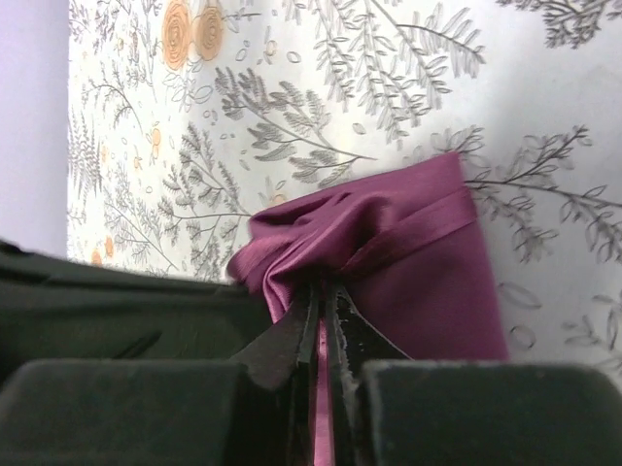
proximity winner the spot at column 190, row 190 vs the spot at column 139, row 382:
the spot at column 139, row 382
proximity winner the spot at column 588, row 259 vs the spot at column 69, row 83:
the spot at column 588, row 259
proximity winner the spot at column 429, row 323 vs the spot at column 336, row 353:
the spot at column 336, row 353
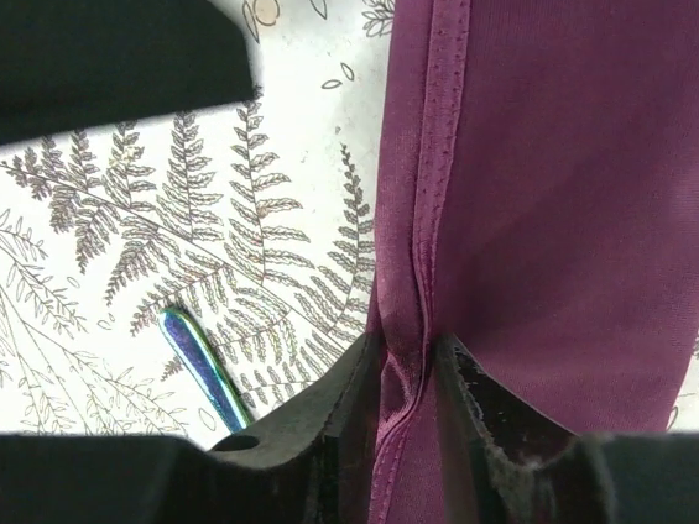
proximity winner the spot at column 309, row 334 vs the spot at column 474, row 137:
the spot at column 474, row 137
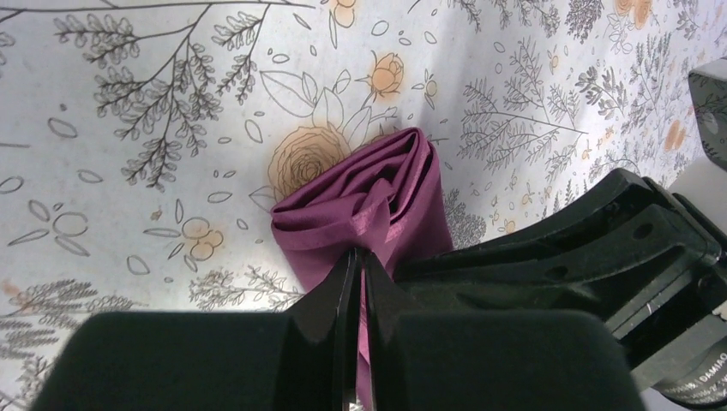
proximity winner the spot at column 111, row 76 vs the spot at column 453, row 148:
the spot at column 111, row 76
